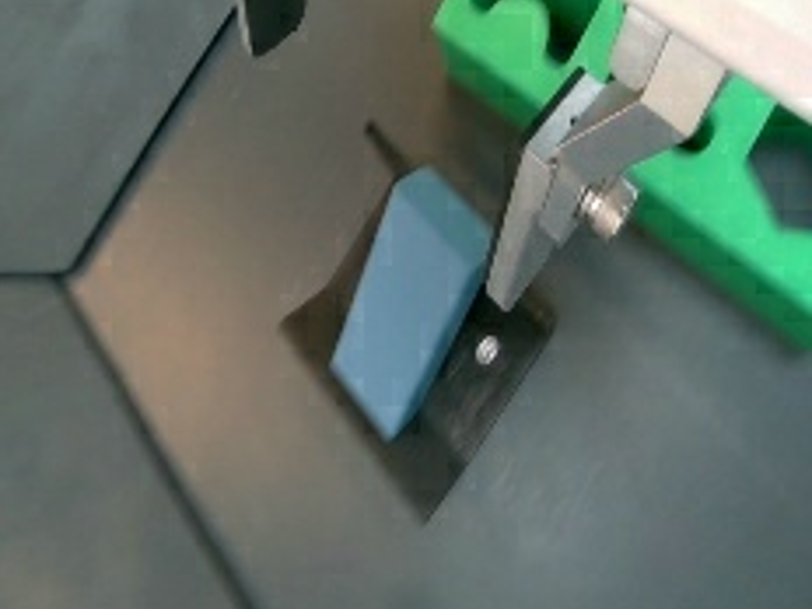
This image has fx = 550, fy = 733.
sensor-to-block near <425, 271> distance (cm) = 26.0
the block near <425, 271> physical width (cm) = 5.6
